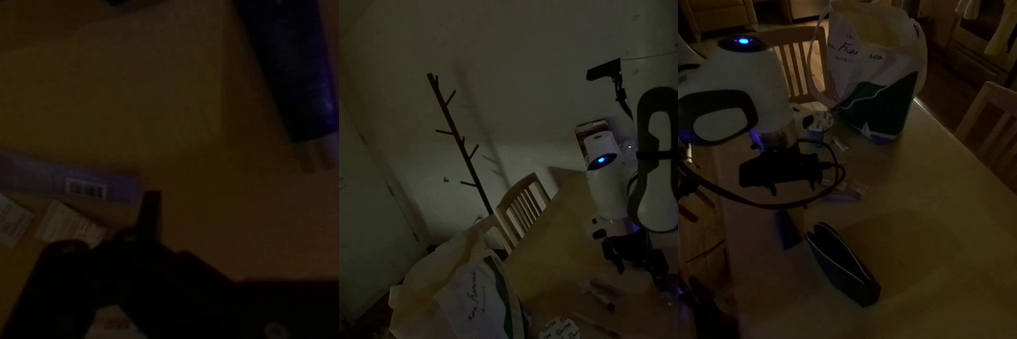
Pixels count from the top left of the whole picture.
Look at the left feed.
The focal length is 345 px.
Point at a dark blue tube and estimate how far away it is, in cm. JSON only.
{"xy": [294, 71], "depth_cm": 20.1}
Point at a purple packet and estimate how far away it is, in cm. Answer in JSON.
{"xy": [63, 177], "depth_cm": 22.8}
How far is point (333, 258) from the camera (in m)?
0.264
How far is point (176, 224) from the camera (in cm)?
25.5
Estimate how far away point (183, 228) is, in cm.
25.6
